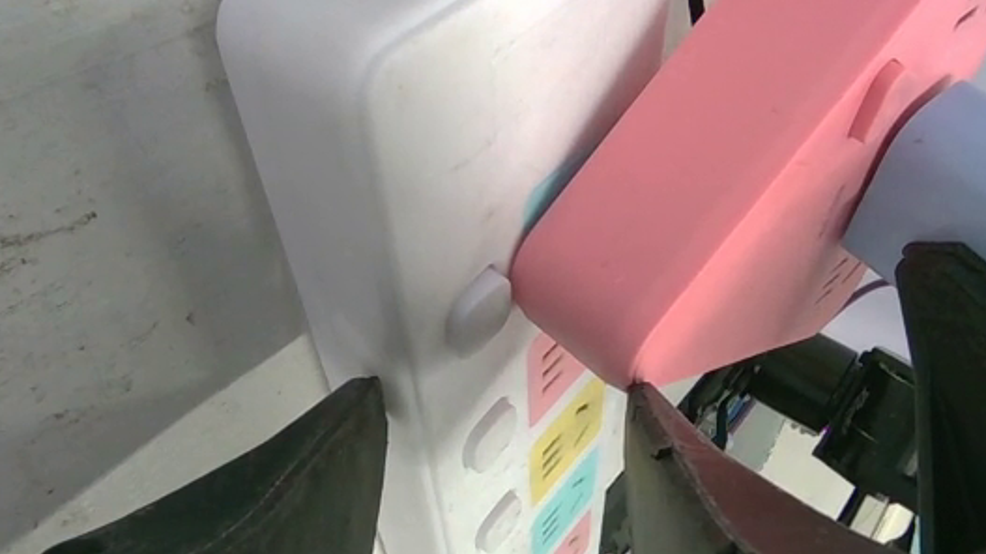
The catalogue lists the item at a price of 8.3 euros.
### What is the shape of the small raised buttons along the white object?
Oval

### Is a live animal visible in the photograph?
No, there is not.

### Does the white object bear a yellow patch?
Yes, it does.

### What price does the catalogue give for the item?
The catalogue gives a price of 8.3 euros.

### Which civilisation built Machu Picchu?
The Inca

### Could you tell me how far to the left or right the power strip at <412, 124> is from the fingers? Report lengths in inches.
0.4 inches to the left, more or less.

